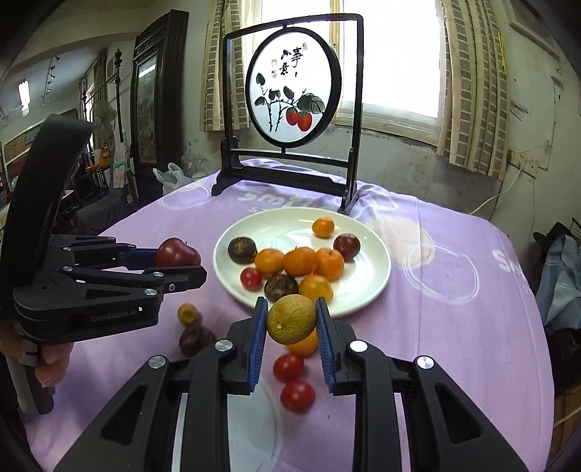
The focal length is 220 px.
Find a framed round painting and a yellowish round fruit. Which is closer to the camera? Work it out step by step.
Framed round painting: at (292, 89), depth: about 39.1 cm
Yellowish round fruit: at (291, 318), depth: about 10.5 cm
Compare the depths: 10.5 < 39.1
Answer: yellowish round fruit
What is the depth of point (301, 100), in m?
0.39
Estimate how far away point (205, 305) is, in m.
0.27
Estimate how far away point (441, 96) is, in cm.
67.0
